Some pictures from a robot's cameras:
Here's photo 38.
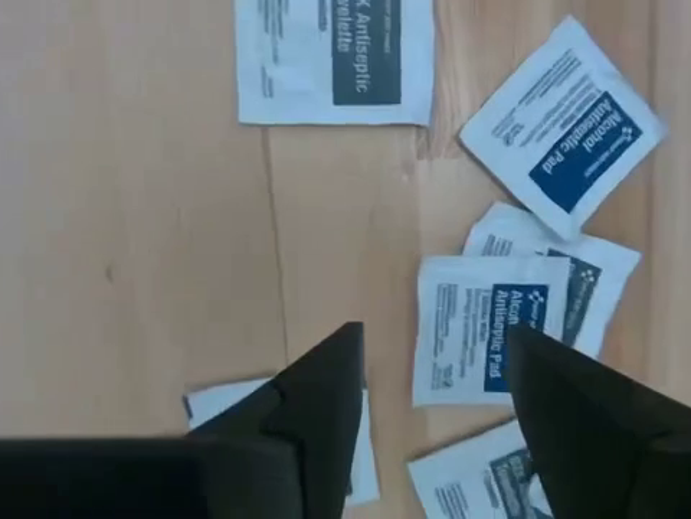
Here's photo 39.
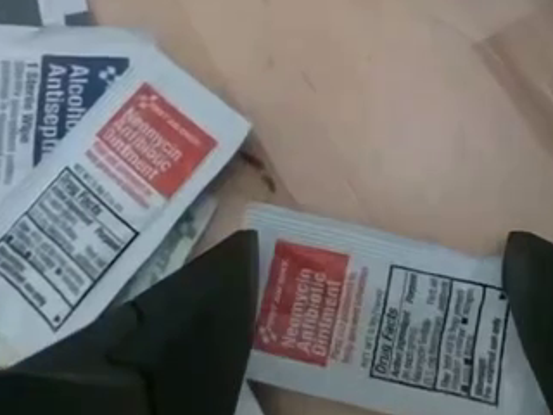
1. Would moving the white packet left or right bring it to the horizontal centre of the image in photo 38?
Left
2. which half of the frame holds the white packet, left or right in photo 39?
Right
